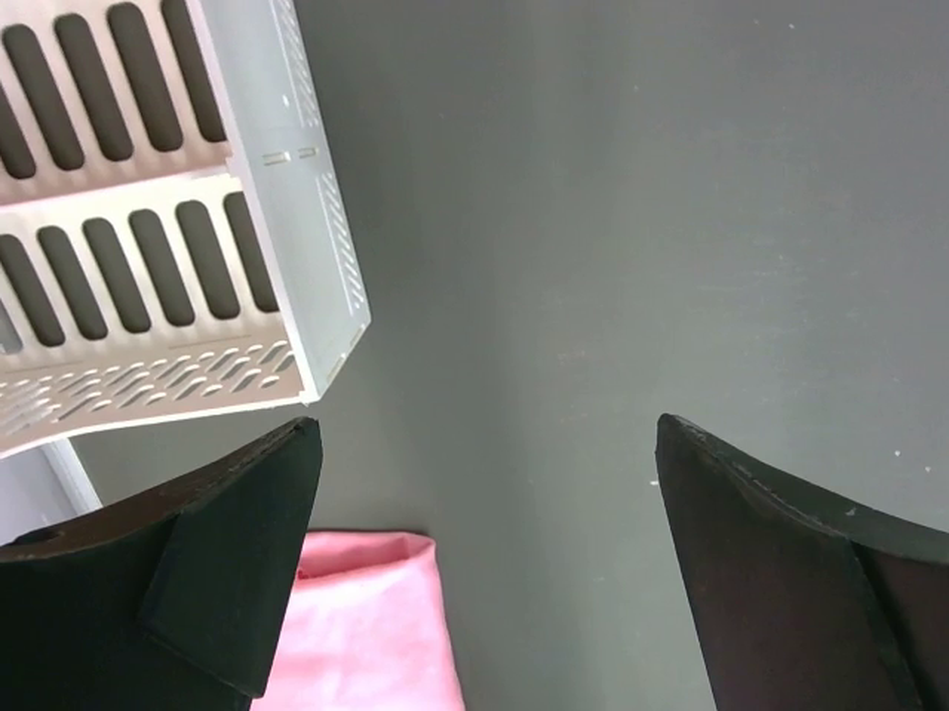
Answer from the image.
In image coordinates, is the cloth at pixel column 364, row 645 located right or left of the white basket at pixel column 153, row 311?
Right
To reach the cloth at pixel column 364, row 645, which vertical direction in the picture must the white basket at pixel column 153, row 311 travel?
Down
